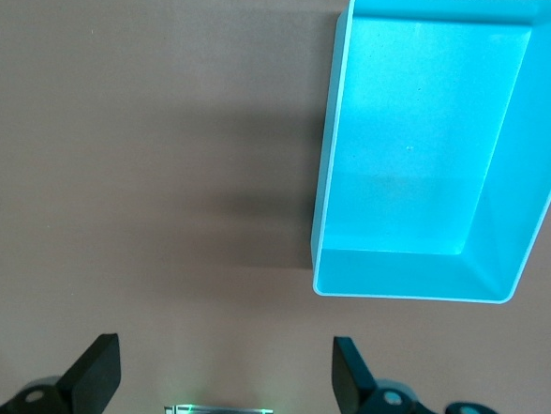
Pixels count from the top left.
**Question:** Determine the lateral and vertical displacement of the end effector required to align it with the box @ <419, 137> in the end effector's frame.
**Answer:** 0.224 meters right / 0.121 meters up

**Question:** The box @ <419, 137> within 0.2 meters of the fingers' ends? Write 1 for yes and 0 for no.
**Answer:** 0

